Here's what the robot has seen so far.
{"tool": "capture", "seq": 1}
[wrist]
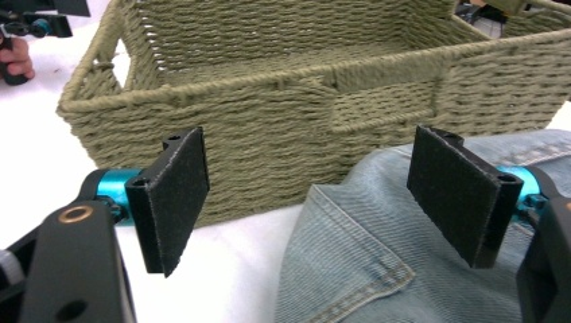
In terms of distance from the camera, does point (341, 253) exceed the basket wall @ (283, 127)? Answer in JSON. {"result": false}
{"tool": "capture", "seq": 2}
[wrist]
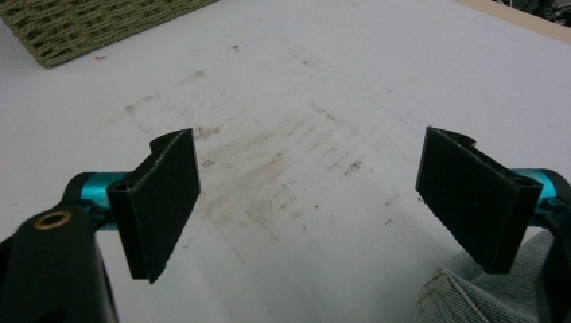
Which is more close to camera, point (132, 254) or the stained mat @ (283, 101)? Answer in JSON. {"result": "point (132, 254)"}
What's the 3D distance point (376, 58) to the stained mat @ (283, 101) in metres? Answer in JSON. {"result_m": 0.105}
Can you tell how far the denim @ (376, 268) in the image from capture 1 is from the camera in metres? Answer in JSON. {"result_m": 0.148}
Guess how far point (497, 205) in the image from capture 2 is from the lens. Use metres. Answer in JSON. {"result_m": 0.076}
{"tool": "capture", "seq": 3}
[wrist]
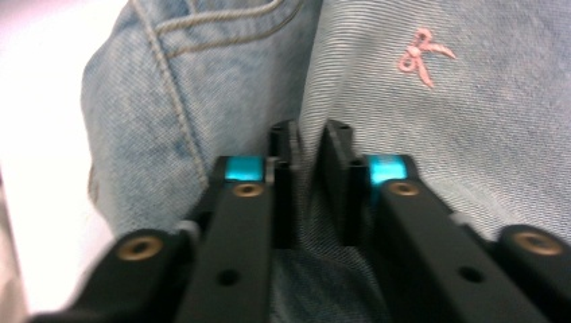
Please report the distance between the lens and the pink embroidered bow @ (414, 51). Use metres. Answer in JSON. {"result_m": 0.146}
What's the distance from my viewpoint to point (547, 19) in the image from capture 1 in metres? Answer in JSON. {"result_m": 0.257}
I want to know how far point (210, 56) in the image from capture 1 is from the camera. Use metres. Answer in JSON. {"result_m": 0.400}
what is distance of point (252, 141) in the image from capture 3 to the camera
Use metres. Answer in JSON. {"result_m": 0.126}
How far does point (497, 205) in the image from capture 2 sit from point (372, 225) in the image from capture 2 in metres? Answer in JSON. {"result_m": 0.107}
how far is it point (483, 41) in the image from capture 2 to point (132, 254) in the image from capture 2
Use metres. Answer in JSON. {"result_m": 0.352}
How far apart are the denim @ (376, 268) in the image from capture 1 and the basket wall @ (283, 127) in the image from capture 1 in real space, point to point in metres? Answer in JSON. {"result_m": 0.104}
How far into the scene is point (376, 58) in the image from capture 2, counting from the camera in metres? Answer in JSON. {"result_m": 0.278}
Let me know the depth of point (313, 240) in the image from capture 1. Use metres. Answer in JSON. {"result_m": 0.173}
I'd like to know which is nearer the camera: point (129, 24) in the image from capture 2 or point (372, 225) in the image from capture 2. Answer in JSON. {"result": "point (372, 225) in the image from capture 2"}
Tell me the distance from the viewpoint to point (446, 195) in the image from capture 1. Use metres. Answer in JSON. {"result_m": 0.089}
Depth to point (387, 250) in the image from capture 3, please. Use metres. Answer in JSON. {"result_m": 0.071}
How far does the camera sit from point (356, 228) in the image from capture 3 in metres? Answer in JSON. {"result_m": 0.091}
